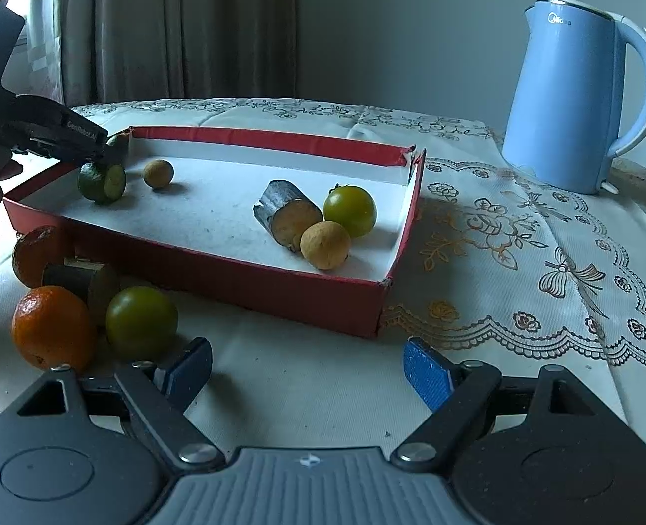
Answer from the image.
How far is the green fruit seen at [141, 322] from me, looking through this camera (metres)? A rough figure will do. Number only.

0.15

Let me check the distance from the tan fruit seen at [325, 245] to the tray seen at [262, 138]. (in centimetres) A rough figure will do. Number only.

18

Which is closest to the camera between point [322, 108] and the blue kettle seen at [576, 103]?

blue kettle seen at [576, 103]

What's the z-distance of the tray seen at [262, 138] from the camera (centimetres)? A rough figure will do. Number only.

34

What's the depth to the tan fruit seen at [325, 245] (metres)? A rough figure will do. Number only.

0.21

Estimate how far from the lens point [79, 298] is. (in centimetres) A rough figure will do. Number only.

16

